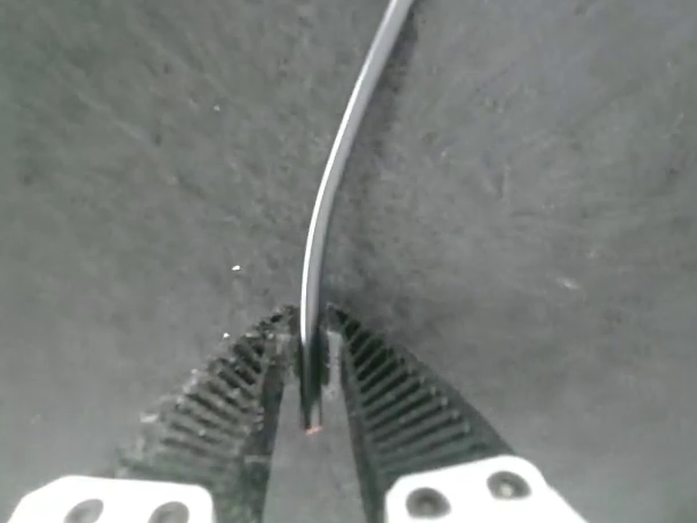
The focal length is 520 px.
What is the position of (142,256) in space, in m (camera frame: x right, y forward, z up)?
(-0.049, 0.122, 0.001)

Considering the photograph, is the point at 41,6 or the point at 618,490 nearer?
the point at 41,6

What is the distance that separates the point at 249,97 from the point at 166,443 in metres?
0.07

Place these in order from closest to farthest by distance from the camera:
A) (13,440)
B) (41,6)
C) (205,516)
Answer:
(205,516), (41,6), (13,440)

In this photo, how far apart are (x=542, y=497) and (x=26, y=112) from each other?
118 millimetres

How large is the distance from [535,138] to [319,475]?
0.11 metres

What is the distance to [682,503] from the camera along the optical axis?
0.16 m

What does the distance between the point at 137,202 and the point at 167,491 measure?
0.216 ft

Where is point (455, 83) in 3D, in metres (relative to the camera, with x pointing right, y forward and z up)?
(0.021, 0.102, 0.035)

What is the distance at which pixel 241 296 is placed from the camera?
0.417 ft

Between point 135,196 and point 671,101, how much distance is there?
11.4cm

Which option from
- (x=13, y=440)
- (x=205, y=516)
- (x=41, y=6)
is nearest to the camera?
(x=205, y=516)

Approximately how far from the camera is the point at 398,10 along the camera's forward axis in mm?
96

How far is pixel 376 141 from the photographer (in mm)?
108

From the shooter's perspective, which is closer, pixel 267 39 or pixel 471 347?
pixel 267 39

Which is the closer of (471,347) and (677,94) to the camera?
(677,94)

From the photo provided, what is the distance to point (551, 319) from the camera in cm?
12.8

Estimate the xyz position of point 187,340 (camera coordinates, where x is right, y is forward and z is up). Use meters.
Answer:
(-0.041, 0.134, -0.020)

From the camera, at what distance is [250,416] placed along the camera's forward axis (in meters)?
0.09

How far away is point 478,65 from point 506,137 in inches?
0.63

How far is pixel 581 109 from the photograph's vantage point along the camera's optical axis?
0.10m

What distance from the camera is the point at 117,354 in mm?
137

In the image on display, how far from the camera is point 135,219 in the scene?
0.386ft
